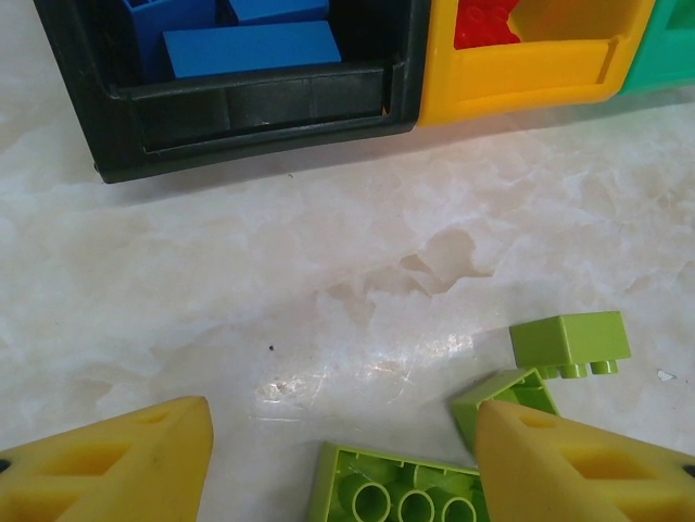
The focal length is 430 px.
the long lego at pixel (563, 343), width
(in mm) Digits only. 24
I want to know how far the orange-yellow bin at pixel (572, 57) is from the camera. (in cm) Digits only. 19.4
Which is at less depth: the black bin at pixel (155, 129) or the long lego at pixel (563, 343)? black bin
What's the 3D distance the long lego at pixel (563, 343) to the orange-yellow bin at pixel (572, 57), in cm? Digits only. 13.1
